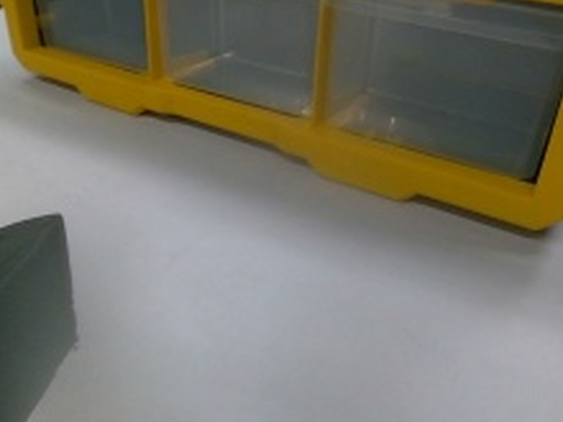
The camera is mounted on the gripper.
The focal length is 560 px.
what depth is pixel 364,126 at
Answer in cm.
approx. 29.5 cm

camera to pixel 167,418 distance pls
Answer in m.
approx. 0.176 m

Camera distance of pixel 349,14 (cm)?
approx. 27.2 cm

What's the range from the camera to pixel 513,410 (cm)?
approx. 18.1 cm

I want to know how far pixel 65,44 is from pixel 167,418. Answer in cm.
approx. 31.6 cm

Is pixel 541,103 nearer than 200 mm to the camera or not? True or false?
false

